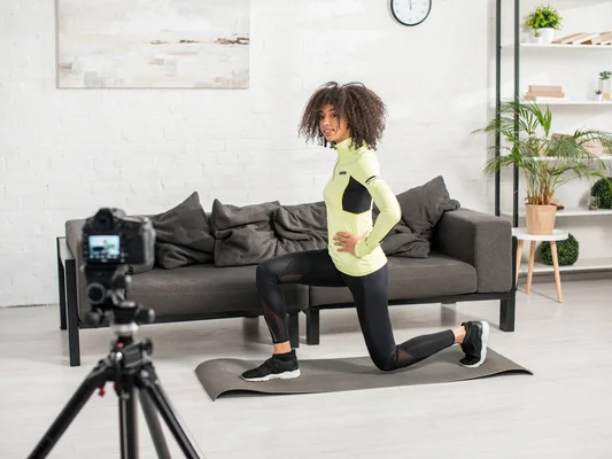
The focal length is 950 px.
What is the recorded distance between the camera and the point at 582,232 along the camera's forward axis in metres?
6.49

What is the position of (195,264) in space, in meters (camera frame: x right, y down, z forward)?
(-0.56, 0.18, 4.85)

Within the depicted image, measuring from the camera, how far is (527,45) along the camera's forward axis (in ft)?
19.2

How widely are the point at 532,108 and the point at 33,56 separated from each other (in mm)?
2950

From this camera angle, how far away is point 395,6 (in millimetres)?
5866

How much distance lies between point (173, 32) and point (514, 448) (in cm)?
327

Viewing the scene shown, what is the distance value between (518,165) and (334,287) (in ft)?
6.26

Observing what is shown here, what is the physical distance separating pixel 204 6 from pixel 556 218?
111 inches

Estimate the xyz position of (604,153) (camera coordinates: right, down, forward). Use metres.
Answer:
(1.92, -0.49, 6.13)

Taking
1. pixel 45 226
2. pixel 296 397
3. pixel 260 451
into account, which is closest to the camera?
pixel 260 451

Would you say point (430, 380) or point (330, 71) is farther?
point (330, 71)

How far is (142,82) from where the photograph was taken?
18.2ft

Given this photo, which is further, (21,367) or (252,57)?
(252,57)

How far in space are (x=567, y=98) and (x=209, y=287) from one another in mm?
3053

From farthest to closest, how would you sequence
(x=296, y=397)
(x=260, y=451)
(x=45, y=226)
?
1. (x=45, y=226)
2. (x=296, y=397)
3. (x=260, y=451)

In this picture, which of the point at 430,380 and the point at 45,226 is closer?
the point at 430,380

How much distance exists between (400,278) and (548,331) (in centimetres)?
89

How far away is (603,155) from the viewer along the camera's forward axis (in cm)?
609

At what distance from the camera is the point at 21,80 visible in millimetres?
5401

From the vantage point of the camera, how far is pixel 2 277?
555cm

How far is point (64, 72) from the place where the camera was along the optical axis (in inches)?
214

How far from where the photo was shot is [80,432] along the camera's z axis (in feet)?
11.4

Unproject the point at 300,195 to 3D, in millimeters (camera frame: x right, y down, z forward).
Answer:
(-35, -209, 5883)
